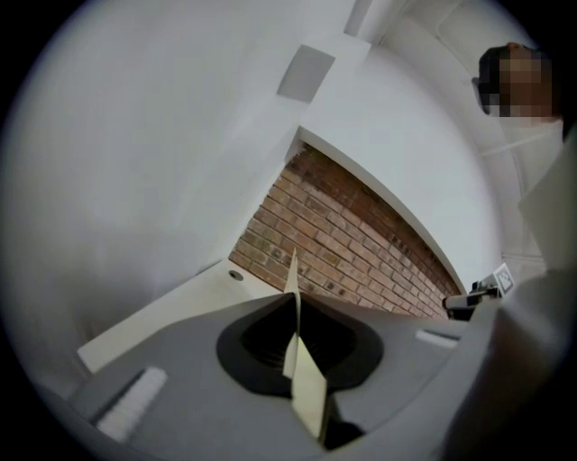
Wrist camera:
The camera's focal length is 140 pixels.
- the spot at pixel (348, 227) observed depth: 65.8 cm
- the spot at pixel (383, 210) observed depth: 67.3 cm
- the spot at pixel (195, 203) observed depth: 37.4 cm
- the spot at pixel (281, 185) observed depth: 63.2 cm
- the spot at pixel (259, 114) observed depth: 41.2 cm
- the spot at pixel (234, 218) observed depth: 52.3 cm
